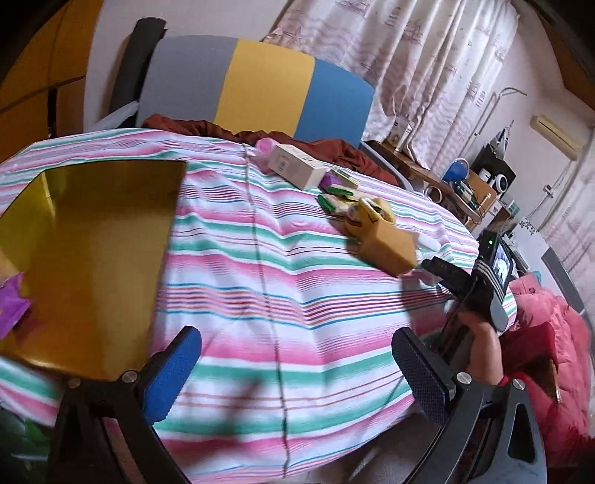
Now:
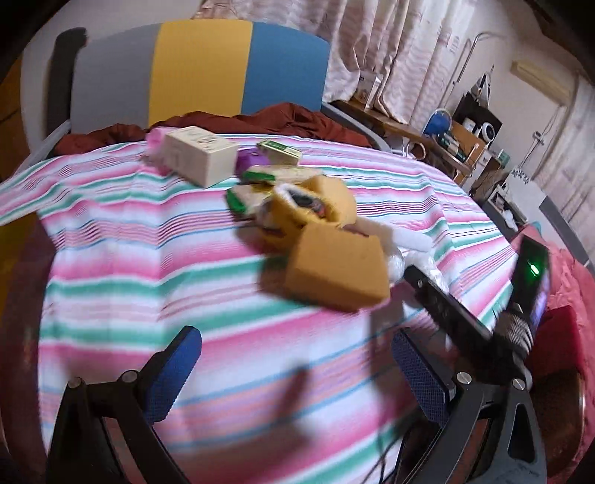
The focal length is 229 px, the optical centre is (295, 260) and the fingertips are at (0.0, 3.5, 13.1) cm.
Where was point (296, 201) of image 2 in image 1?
[372, 207]
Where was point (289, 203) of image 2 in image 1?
[369, 207]
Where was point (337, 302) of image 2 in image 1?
[388, 268]
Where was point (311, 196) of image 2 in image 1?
[379, 207]
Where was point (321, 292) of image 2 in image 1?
[383, 257]
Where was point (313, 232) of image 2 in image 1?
[382, 224]
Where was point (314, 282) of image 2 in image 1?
[383, 248]
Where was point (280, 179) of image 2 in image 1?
[355, 196]
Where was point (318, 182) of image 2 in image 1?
[379, 201]
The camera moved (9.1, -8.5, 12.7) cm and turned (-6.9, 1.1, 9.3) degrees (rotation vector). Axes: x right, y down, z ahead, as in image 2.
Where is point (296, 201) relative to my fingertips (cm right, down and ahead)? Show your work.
In image 1: (372, 207)
Lens distortion: too large to triangulate
Estimated depth ≈ 18.4 cm
Right of the camera ≈ 0.0 cm
Down from the camera ≈ -4.9 cm
Offset = (right, down, depth) - fingertips = (0.0, -4.9, 18.4) - (0.0, 3.5, 13.1) = (0.0, -8.4, 5.3) cm
Between the fingers? no
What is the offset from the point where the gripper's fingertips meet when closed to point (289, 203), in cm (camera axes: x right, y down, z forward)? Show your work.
In image 1: (369, 207)
Lens distortion: too large to triangulate
Estimated depth ≈ 17.9 cm
Right of the camera = (x - centre x) × depth / focal length = (289 - 295) × 17.9 / 229 = -0.5 cm
Down from the camera = (y - centre y) × depth / focal length = (203 - 260) × 17.9 / 229 = -4.5 cm
Offset = (right, down, depth) - fingertips = (-0.5, -4.5, 17.9) - (0.0, 3.5, 13.1) = (-0.5, -8.0, 4.8) cm
Between the fingers? no
